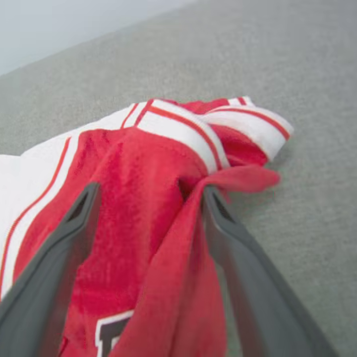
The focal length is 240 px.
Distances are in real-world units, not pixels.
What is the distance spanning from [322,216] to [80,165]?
153 mm

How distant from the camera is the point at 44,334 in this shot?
2.15 inches

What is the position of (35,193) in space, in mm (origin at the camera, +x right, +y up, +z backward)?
(-96, -10, -152)

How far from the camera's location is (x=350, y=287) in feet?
0.443

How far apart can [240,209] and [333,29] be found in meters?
0.202

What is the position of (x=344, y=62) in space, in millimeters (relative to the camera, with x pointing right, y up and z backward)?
(135, 95, -209)

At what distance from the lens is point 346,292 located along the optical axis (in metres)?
0.134

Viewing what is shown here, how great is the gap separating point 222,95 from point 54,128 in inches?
6.65

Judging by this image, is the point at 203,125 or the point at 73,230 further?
the point at 203,125

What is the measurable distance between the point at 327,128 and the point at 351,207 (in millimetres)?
58

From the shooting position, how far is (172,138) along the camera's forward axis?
12.6 cm

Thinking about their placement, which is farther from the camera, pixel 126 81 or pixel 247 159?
pixel 126 81

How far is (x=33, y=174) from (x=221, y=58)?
204mm

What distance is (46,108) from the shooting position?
0.870 feet

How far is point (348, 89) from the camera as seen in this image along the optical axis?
0.634 ft

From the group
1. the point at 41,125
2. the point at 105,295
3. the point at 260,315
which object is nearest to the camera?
the point at 260,315

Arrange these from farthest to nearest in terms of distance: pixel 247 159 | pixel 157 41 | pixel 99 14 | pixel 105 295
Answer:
pixel 99 14 → pixel 157 41 → pixel 247 159 → pixel 105 295

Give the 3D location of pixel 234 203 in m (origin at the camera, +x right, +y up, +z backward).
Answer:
(0.036, -0.016, -0.166)

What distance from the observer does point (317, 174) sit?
165 mm

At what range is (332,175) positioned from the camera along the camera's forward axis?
16.2 centimetres

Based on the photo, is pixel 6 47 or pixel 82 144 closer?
pixel 82 144

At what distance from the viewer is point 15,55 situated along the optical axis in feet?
1.742

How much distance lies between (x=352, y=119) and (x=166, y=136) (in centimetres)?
13.7
